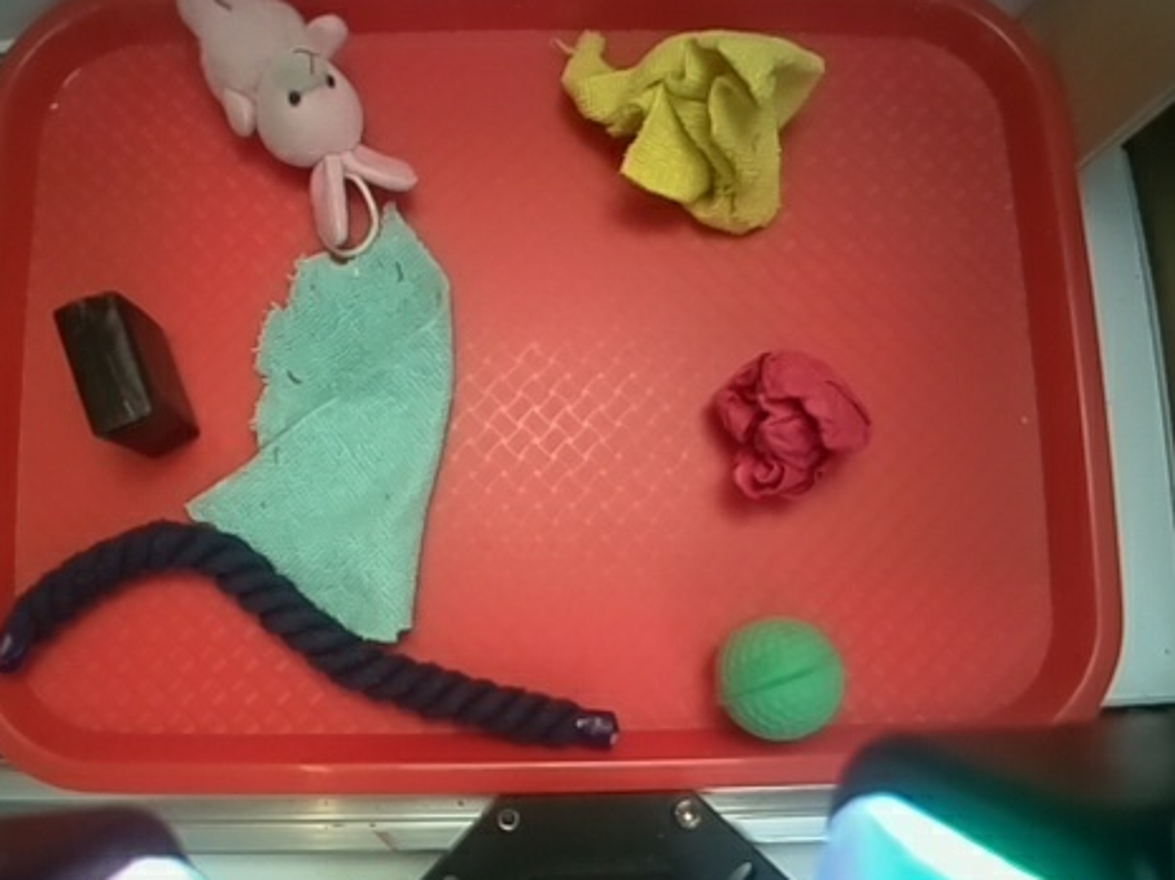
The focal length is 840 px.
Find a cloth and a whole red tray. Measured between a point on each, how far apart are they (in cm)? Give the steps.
Cloth: pixel (707, 104), depth ≈ 25.8 cm
Whole red tray: pixel (596, 553), depth ≈ 28.5 cm
Offset across the image ≈ 14.6 cm
Depth offset = 28.5 - 25.8 = 2.7 cm
Distance = √(offset across the image² + depth offset²) = √(14.6² + 2.7²) = 14.8 cm
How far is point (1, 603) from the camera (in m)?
0.28
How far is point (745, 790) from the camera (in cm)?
27.7
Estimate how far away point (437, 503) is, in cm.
28.6
